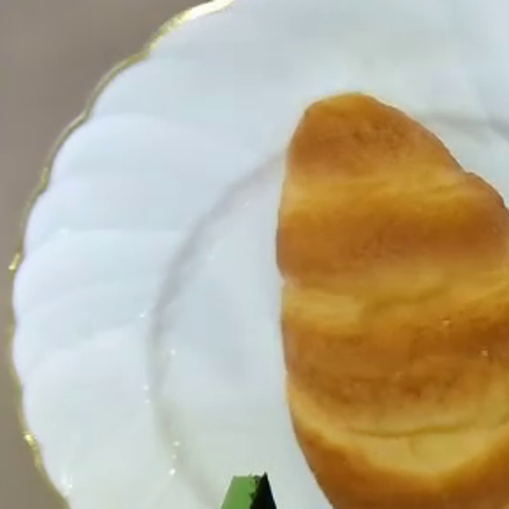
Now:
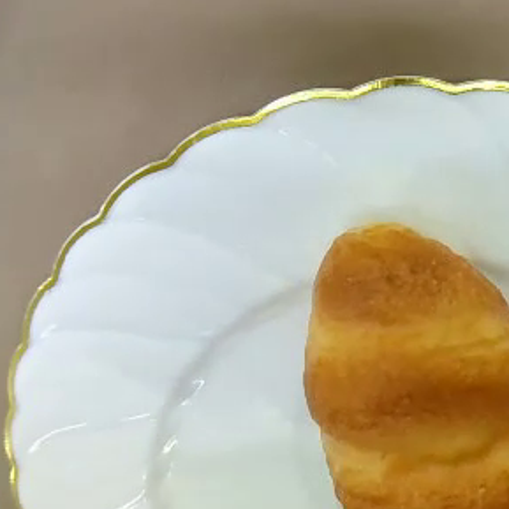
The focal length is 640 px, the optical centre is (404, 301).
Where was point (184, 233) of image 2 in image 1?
[164, 120]
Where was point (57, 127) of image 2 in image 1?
[37, 53]
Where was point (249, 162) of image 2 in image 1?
[218, 45]
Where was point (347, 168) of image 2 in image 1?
[309, 38]
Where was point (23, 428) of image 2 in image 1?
[24, 348]
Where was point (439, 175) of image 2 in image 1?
[393, 34]
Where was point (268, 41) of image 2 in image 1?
out of view
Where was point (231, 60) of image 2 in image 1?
out of view
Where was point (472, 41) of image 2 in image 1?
out of view
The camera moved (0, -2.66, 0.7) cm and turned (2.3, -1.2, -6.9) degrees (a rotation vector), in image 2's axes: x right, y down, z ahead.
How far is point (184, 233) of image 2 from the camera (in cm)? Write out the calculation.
Same point in image 1: (164, 120)
Lens distortion: too large to triangulate
Depth by eye ≈ 12.7 cm
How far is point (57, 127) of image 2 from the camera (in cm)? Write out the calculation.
Same point in image 1: (37, 53)
Lens distortion: too large to triangulate
Depth by eye ≈ 13.2 cm
